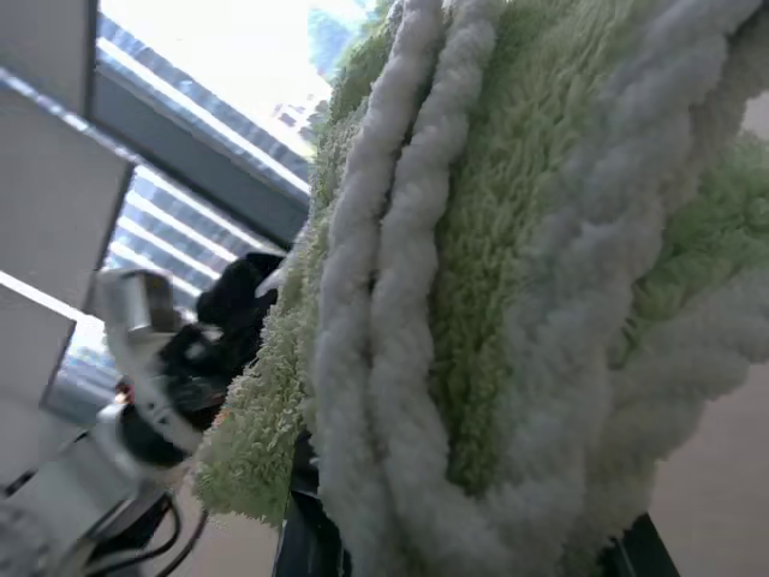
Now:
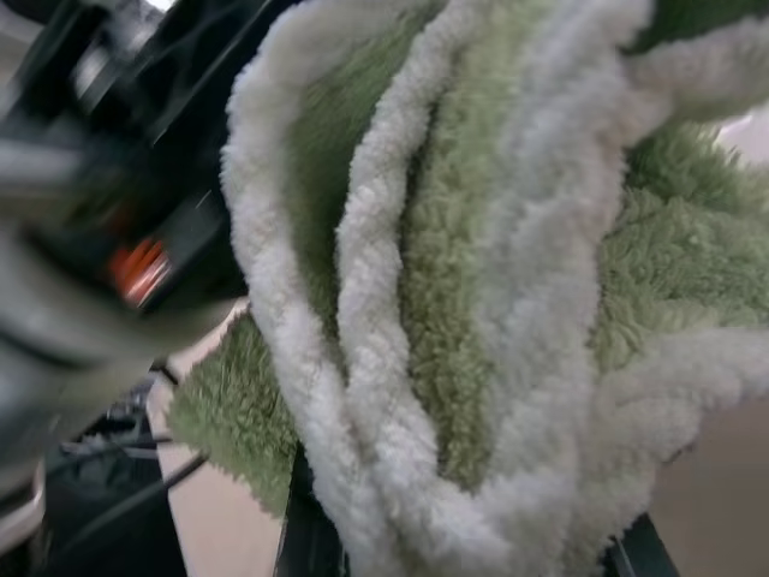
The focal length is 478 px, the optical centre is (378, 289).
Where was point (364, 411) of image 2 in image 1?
moved
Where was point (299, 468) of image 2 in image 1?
on the gripper
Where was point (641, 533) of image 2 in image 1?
on the gripper
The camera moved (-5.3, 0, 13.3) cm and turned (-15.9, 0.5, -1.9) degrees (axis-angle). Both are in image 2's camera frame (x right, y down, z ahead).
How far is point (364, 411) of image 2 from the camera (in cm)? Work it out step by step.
Match in image 1: it moved, so can't triangulate
Depth by eye: about 5.4 cm
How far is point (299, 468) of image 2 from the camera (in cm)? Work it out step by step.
Match in image 1: it moves with the camera, so can't triangulate
Depth by eye: about 6.4 cm
